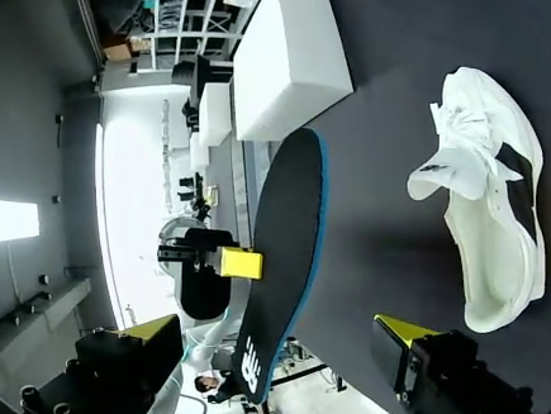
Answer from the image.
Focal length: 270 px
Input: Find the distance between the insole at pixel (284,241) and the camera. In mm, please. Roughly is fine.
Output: 195
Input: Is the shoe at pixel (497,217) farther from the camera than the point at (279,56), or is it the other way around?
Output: point at (279,56)
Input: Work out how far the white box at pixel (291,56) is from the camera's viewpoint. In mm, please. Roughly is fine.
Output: 429
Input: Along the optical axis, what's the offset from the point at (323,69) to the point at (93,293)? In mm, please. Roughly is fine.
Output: 3402
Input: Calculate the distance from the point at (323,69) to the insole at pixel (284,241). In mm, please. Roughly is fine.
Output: 398
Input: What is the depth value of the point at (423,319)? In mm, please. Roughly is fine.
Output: 357
